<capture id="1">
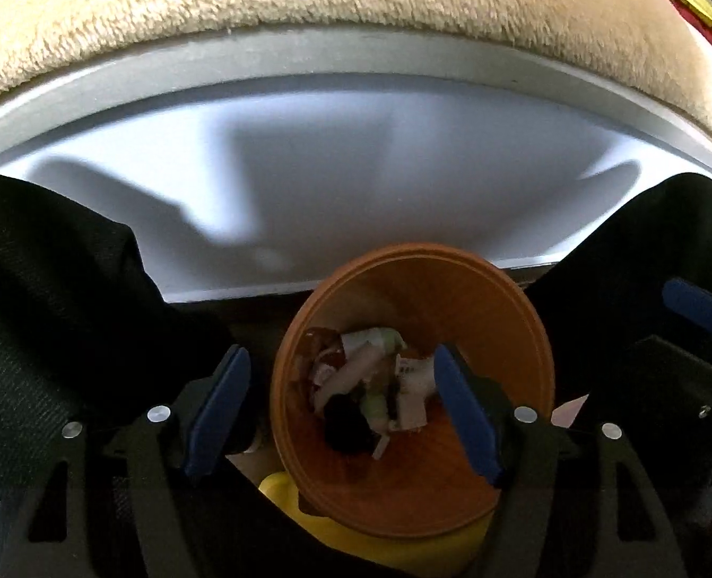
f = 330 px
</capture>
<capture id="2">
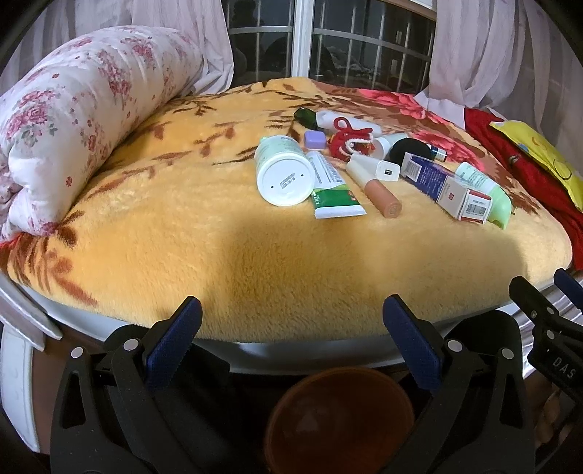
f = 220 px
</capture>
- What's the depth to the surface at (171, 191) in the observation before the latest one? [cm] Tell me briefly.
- 17.5 centimeters.
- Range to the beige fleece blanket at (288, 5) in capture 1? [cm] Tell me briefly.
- I'd say 6.1 centimeters.
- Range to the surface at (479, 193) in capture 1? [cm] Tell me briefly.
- That's 24.1 centimeters.
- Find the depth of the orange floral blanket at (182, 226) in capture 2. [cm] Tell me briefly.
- I'd say 15.2 centimeters.
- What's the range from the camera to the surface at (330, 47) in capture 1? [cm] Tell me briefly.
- About 8.5 centimeters.
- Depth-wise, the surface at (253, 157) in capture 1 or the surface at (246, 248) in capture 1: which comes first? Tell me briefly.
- The surface at (253, 157) in capture 1 sits closer.
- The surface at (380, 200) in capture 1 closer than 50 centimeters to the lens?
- Yep
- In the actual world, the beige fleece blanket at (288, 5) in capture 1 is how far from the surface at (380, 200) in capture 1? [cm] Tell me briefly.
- Just about 17.6 centimeters.
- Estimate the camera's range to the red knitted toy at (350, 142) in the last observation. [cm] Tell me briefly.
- 26.0 centimeters, roughly.
